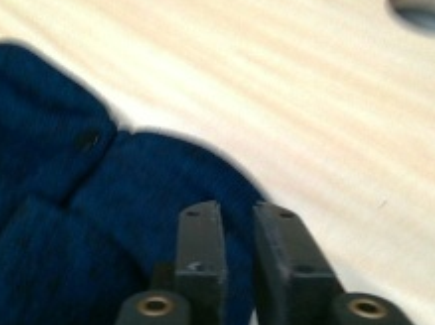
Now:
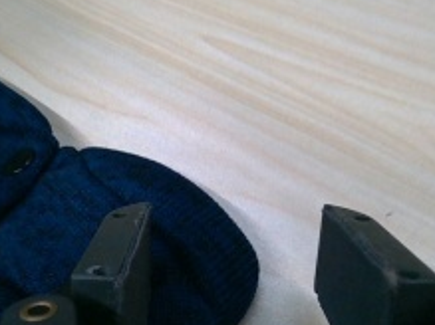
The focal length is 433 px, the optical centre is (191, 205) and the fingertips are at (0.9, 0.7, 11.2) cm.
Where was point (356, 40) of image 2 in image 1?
[362, 64]
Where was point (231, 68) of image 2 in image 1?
[259, 78]
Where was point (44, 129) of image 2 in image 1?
[104, 115]
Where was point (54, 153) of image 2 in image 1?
[115, 134]
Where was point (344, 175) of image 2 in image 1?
[350, 170]
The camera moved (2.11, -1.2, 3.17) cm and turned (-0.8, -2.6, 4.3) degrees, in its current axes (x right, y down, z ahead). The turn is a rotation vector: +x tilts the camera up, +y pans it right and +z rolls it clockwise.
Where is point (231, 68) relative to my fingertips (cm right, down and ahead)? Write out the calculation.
Match in image 1: (259, 78)
Lens distortion: small
Without the rotation = (259, 78) rotated by (0.8, 2.6, -4.3) degrees = (270, 65)
Disparity in x = 270 - 231 = 39 px
Pixels from centre = 270 - 191 = 79 px
Depth = (focal length * move right - pixels from centre * move ahead) / disparity = (433 * 2.11 - 79 * 3.17) / 39 = (913.63 - 250.43) / 39 = 663.2 / 39 = 17.0 cm
Right of the camera = (x - centre x) * depth / focal length = (231 - 191) * 17.0 / 433 = 1.6 cm
Down from the camera = (y - centre y) * depth / focal length = (68 - 205) * 17.0 / 433 = -5.4 cm
Offset = (right, down, depth) - fingertips = (1.6, -5.4, 17.0) - (0.9, 0.7, 11.2) = (0.7, -6.1, 5.8) cm
Between the fingers? no
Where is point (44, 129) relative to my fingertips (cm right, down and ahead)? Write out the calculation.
Match in image 1: (104, 115)
Lens distortion: small
Without the rotation = (104, 115) rotated by (0.8, 2.6, -4.3) degrees = (117, 115)
Disparity in x = 117 - 44 = 73 px
Pixels from centre = 117 - 191 = -74 px
Depth = (focal length * move right - pixels from centre * move ahead) / disparity = (433 * 2.11 - (-74) * 3.17) / 73 = (913.63 - (-234.58)) / 73 = 1148.21 / 73 = 15.7 cm
Right of the camera = (x - centre x) * depth / focal length = (44 - 191) * 15.7 / 433 = -5.3 cm
Down from the camera = (y - centre y) * depth / focal length = (129 - 205) * 15.7 / 433 = -2.8 cm
Offset = (right, down, depth) - fingertips = (-5.3, -2.8, 15.7) - (0.9, 0.7, 11.2) = (-6.2, -3.5, 4.5) cm
Between the fingers? no
